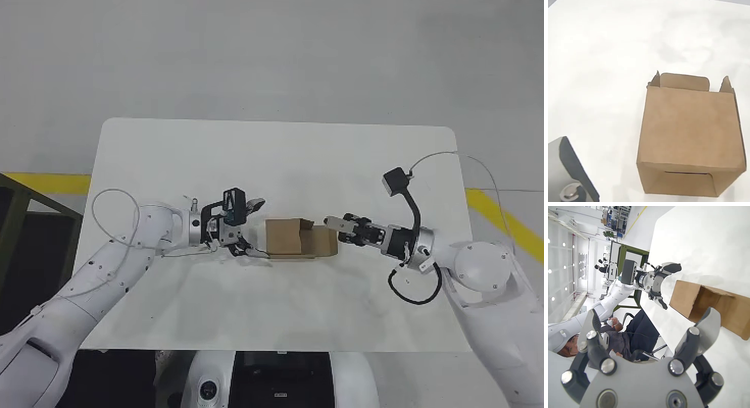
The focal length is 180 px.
Measure the straight-line distance from the carton near (690,140) to point (554,190). Report lengths in cm.
Answer: 9.0 cm
i need the depth for point (611,165)
Report lengths in cm.
Answer: 20.4 cm
In terms of depth, which comes first from the camera: the carton near (690,140) or point (554,190)?
Answer: point (554,190)
For the log: distance between point (659,8) and point (726,136)? Report lengths in cm.
Answer: 43.5 cm
Give the depth of point (574,102) relative to the camera. Report lengths in cm.
Answer: 28.0 cm
